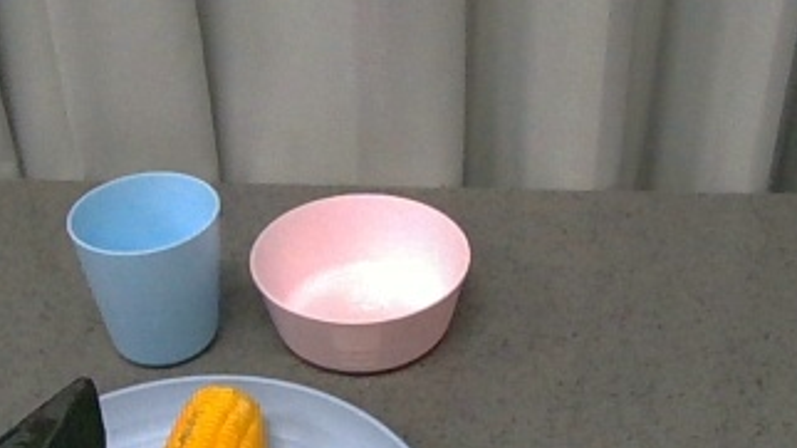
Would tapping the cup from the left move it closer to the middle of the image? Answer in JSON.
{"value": "yes"}
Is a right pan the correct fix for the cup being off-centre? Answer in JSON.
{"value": "no"}
